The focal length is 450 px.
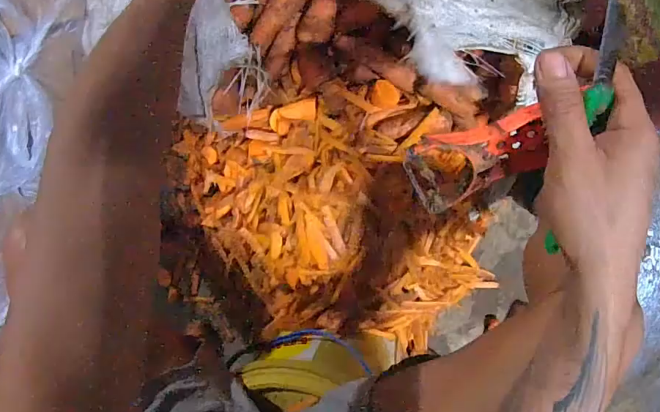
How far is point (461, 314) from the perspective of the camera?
2.561 feet

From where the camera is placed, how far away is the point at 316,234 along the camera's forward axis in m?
0.58

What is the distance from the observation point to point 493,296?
0.79 m

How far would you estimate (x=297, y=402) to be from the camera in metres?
0.54

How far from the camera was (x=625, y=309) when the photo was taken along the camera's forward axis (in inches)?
8.17

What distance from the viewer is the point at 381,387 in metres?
0.47

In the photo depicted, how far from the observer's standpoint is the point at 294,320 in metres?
0.70

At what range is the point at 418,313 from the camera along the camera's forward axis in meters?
0.74

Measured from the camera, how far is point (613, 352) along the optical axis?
215 millimetres
